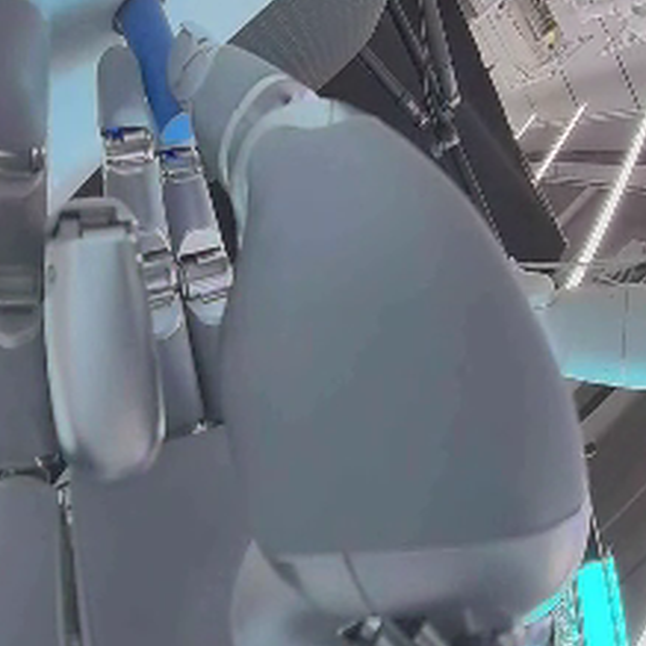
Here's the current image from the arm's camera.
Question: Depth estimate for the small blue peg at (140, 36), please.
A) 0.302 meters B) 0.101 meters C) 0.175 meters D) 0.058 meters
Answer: B

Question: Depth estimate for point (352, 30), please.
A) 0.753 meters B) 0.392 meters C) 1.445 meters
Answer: B

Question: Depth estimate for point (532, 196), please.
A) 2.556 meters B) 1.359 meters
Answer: B

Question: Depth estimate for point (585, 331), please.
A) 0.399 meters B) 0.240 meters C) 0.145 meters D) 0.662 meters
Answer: A

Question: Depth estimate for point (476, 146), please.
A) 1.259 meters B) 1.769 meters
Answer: A

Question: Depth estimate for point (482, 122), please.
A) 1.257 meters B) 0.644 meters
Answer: A

